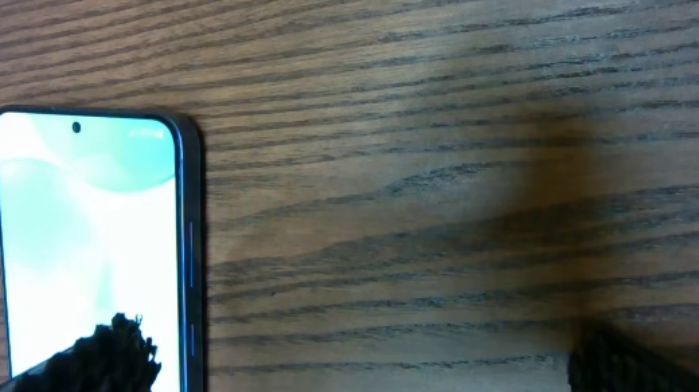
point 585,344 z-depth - 9.5 cm
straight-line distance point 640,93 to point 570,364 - 6.2 cm
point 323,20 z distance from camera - 10.7 cm
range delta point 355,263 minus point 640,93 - 2.8 cm
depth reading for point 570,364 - 9.7 cm
